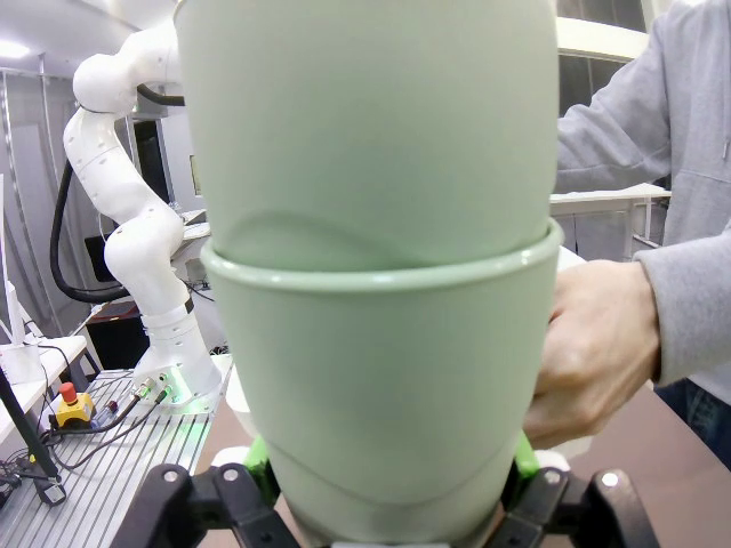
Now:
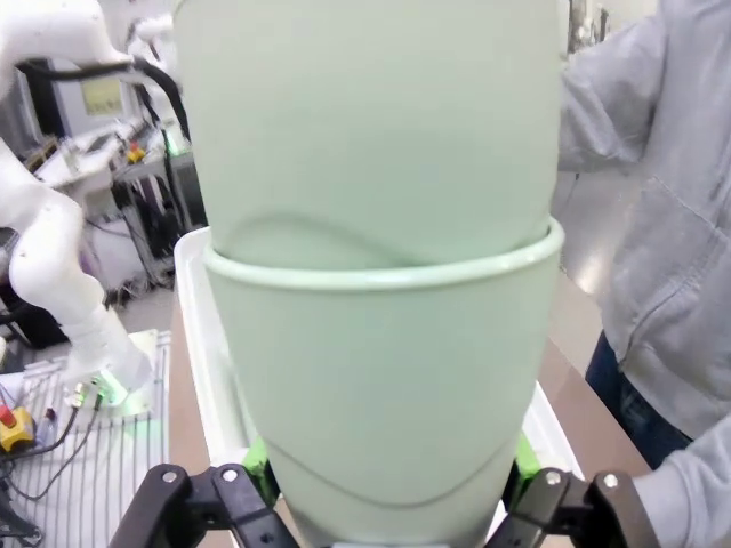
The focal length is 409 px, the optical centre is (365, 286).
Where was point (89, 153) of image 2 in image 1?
[193, 223]
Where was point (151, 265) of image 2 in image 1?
hidden
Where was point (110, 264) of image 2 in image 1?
[202, 327]
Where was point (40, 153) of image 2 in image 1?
hidden
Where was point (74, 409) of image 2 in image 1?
[136, 397]
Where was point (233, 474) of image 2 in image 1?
on the gripper
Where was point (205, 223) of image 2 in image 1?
hidden
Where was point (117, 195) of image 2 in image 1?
hidden
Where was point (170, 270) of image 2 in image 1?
hidden
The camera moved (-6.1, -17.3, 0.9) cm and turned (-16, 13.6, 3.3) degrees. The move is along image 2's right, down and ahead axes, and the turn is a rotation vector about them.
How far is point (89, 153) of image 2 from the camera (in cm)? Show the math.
Match in image 1: (193, 223)
Lens distortion: too large to triangulate
Depth ≈ 210.5 cm
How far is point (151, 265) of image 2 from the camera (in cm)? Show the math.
Match in image 1: hidden, so can't triangulate
Depth ≈ 222.5 cm
